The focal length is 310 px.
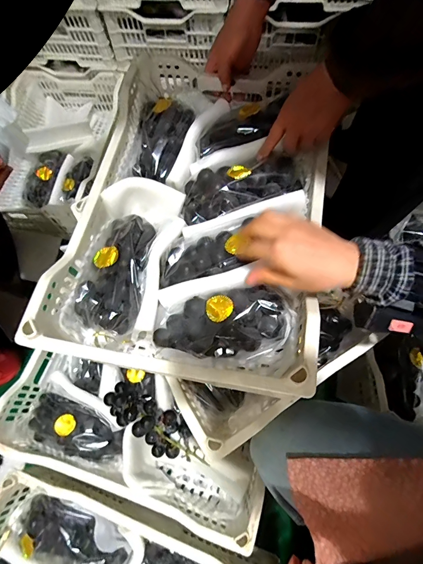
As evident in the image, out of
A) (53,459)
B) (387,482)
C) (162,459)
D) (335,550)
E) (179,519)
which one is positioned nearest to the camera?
(387,482)

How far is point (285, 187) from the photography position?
469 millimetres

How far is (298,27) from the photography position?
0.763m

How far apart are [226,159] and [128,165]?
167 mm

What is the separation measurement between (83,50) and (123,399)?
0.958 m

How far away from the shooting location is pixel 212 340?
1.279ft

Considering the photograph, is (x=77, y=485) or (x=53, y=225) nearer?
(x=77, y=485)

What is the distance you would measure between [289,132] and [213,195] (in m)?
0.140

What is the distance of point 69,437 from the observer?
603 mm

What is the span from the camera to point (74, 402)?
627mm

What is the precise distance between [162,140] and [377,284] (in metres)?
0.401

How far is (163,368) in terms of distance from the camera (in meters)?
0.363

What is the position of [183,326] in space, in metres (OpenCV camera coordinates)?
(-0.039, 0.063, 0.429)

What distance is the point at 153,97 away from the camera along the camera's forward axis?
0.556 m

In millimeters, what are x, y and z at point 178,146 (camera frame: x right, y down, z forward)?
(-58, -238, 536)

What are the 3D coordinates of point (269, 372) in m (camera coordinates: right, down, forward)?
(0.084, 0.131, 0.441)

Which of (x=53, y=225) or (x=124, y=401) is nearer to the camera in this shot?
(x=124, y=401)

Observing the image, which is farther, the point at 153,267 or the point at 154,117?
the point at 154,117

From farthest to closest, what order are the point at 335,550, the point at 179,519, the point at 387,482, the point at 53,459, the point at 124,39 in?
the point at 124,39 → the point at 53,459 → the point at 179,519 → the point at 335,550 → the point at 387,482

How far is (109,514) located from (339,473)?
397 millimetres

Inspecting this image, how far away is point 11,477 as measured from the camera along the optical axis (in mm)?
532

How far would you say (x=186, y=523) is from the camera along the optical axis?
1.666 ft

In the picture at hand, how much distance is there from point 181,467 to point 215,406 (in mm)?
243
